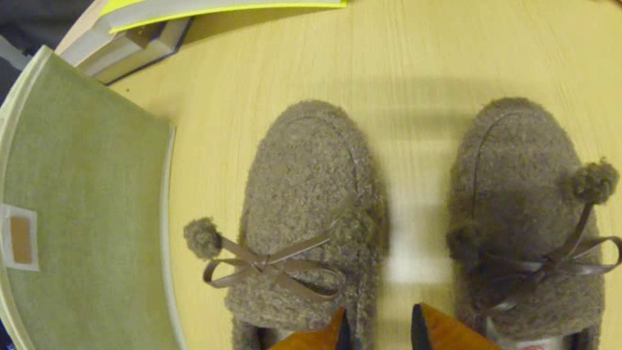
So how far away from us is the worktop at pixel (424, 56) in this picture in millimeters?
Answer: 225 millimetres from the camera.
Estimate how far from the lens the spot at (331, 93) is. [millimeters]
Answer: 241 millimetres from the camera.
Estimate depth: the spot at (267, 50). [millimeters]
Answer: Depth: 284 millimetres.
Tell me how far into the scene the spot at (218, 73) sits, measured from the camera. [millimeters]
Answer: Depth: 296 millimetres.
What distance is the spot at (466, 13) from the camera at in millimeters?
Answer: 228 millimetres, roughly.
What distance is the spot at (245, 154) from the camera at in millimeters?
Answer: It's 250 millimetres away.
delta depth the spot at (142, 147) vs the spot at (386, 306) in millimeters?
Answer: by 67 millimetres
